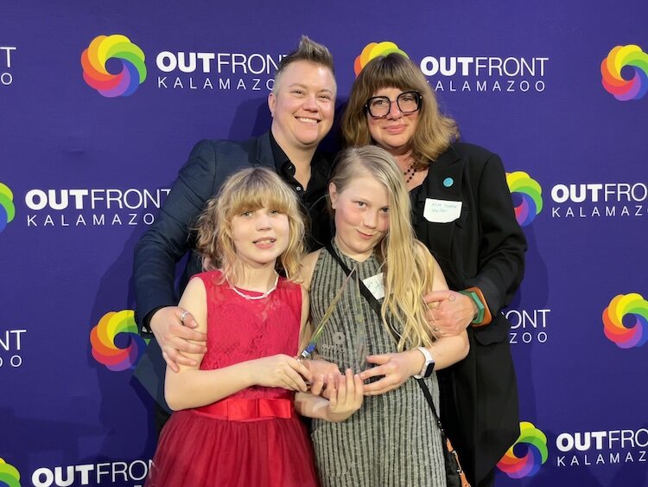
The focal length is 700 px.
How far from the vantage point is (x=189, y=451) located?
81.7 inches

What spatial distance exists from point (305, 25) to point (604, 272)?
1762 mm

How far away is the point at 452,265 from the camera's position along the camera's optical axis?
249cm

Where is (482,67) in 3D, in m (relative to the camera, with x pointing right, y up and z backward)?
(0.71, 0.79, -3.14)

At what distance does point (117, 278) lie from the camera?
2.94m

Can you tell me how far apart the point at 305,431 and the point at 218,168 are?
976mm

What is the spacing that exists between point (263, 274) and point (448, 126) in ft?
3.02

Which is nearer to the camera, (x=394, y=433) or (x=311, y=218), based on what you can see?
(x=394, y=433)

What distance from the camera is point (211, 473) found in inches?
80.6

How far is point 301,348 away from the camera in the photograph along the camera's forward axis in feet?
7.39

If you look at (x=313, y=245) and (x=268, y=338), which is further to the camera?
(x=313, y=245)

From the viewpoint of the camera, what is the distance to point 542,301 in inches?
127

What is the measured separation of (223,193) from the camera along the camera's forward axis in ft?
7.29

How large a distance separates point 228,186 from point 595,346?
1997 mm

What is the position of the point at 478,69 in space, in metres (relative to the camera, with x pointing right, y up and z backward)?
(0.69, 0.78, -3.13)

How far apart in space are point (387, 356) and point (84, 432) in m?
1.55

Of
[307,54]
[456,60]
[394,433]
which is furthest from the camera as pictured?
[456,60]

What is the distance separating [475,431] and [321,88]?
4.41 ft

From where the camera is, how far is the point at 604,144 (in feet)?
10.6

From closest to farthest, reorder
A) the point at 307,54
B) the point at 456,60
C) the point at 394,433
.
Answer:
1. the point at 394,433
2. the point at 307,54
3. the point at 456,60

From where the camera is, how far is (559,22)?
3.16m

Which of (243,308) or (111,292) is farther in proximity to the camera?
(111,292)

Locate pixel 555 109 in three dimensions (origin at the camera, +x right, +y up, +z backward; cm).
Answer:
(105, 61, -319)
